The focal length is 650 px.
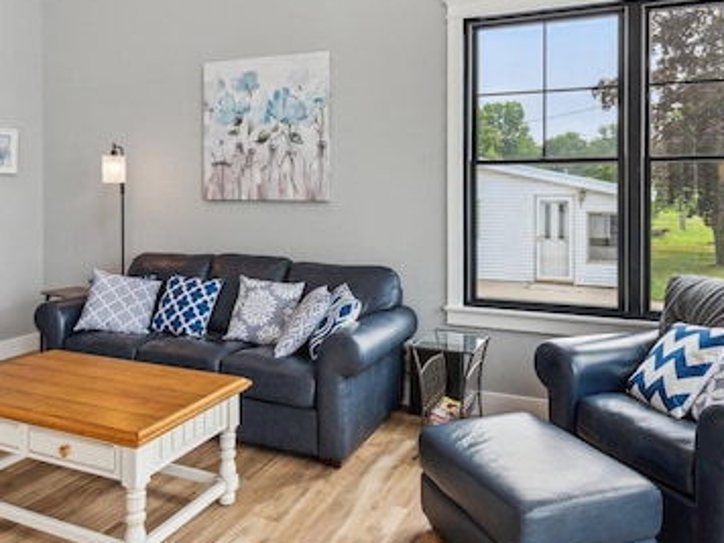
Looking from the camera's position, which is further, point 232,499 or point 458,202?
point 458,202

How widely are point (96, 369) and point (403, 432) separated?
1.69 meters

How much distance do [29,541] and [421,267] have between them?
248 centimetres

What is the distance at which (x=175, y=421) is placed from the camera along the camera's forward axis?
2.39 meters

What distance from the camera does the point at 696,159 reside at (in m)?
3.45

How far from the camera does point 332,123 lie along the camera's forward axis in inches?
163

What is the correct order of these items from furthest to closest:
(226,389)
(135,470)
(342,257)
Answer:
1. (342,257)
2. (226,389)
3. (135,470)

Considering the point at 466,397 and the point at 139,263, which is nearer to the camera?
the point at 466,397

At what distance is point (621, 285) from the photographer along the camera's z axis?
3668 millimetres

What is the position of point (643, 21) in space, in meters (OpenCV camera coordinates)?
(1.51, -1.35, 3.45)

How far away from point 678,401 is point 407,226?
1.86 metres

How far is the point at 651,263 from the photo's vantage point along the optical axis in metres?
3.61

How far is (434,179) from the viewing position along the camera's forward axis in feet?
12.9

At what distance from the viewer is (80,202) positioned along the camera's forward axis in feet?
16.7

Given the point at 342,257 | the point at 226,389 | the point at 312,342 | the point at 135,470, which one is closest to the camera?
the point at 135,470

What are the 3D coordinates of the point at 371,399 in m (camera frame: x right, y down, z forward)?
(0.04, 0.66, 3.49)

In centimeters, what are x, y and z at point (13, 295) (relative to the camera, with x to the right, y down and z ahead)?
(-281, 19, 508)

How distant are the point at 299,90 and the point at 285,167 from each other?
52 centimetres

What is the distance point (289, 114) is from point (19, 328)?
9.55 feet

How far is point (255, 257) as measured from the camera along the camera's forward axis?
4.24 metres

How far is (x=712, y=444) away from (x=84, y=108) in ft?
15.4

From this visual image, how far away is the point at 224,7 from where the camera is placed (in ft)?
14.3

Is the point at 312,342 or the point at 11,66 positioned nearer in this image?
the point at 312,342
